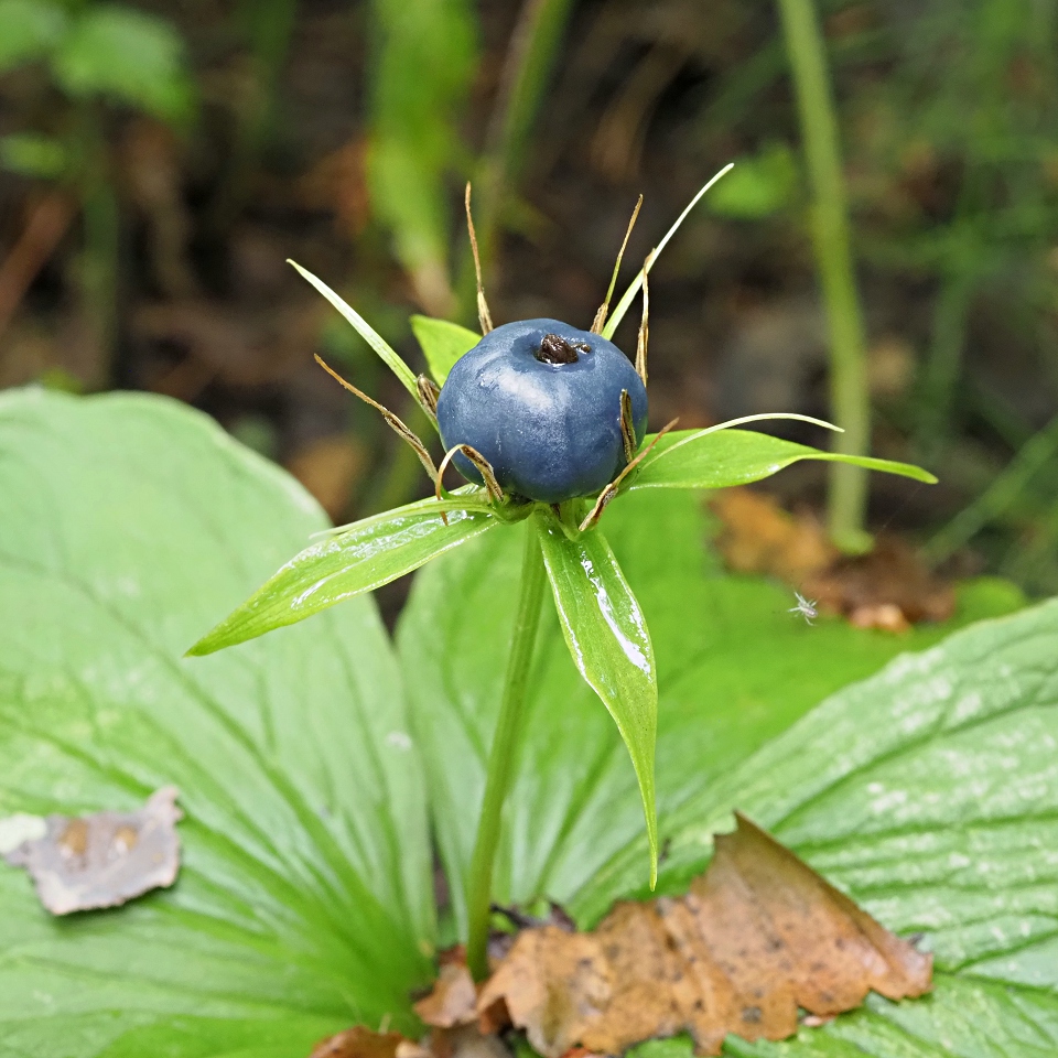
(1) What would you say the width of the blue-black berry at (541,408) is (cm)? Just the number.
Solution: 1.1
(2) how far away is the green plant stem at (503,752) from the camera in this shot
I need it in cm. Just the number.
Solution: 10.5
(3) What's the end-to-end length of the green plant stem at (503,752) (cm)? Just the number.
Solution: 3.0
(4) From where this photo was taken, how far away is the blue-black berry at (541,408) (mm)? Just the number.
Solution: 90
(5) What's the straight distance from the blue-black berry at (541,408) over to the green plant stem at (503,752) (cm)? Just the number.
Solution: 2.6
